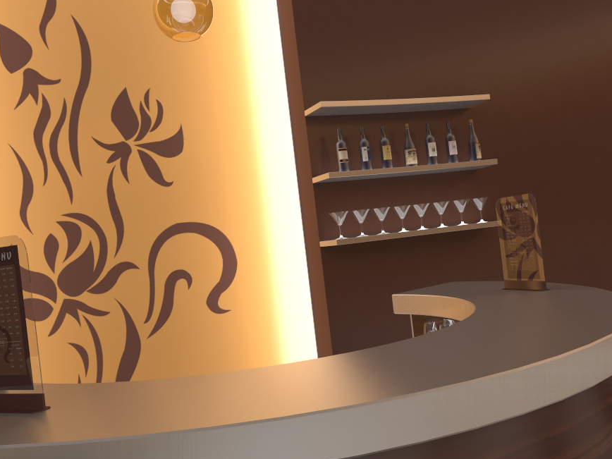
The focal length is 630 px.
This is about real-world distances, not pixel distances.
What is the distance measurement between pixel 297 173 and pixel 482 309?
141 inches

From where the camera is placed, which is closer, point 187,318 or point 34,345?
point 34,345

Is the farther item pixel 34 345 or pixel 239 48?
pixel 239 48

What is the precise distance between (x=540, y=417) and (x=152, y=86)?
366 centimetres

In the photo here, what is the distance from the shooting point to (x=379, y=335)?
4.25m

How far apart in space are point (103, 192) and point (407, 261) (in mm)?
2125

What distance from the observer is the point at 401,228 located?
436 cm

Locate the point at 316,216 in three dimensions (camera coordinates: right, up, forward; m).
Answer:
(0.07, 0.08, 4.12)

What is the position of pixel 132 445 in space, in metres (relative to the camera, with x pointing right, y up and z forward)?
(-0.32, -0.40, 1.14)

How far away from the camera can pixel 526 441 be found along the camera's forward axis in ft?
4.61

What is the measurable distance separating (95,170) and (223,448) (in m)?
3.35

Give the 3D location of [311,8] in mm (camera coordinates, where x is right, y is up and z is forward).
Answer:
(39, 1474, 4210)

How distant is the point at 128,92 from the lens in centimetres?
430

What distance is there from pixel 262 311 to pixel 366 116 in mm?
1625

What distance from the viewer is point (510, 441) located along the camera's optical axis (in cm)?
138

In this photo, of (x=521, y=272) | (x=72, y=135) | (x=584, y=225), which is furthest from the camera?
(x=584, y=225)

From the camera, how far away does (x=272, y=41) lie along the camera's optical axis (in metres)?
4.94

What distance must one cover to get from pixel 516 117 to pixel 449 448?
12.4 ft

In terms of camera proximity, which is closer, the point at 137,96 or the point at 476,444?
the point at 476,444

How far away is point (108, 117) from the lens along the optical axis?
13.8ft

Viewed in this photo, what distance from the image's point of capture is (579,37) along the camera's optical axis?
4738mm

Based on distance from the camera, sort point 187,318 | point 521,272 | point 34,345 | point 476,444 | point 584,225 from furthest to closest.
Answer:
point 584,225 > point 187,318 > point 521,272 > point 34,345 > point 476,444

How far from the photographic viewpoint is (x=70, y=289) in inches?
157
